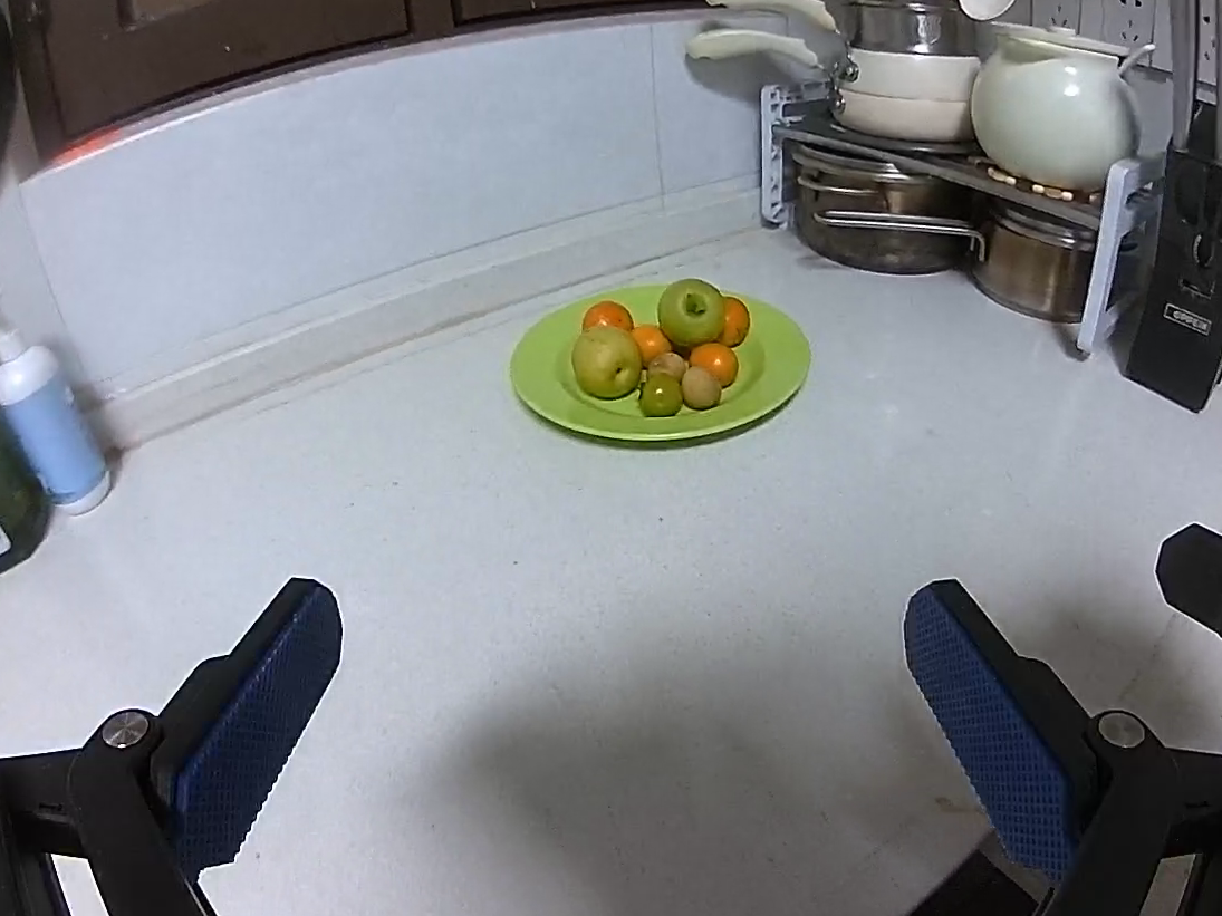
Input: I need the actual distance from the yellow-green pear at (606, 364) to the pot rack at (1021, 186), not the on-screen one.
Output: 36.9 cm.
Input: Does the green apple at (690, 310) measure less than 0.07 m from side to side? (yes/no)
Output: Yes.
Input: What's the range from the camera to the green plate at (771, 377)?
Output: 47.9 cm.
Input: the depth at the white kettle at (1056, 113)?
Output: 42.3 cm.
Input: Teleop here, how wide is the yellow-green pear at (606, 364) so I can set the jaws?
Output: 4.9 cm.
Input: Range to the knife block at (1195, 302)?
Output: 39.1 cm.
